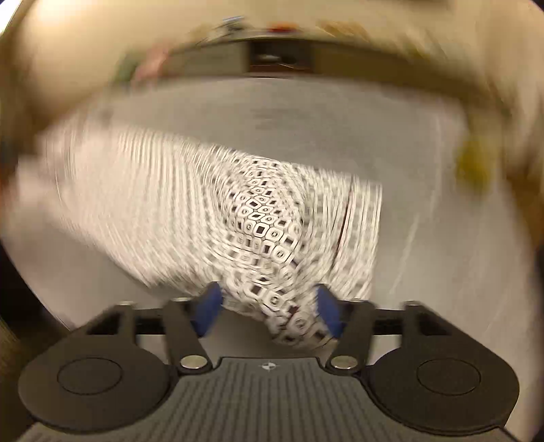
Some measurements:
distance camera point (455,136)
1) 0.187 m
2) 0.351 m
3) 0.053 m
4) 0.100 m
2
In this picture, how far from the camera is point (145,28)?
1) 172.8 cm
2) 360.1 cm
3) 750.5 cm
1
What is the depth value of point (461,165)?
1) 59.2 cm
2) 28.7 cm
2
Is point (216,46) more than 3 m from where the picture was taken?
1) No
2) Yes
1
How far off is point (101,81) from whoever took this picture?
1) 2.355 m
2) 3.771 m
1
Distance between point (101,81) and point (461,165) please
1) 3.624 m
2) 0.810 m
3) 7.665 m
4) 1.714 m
1
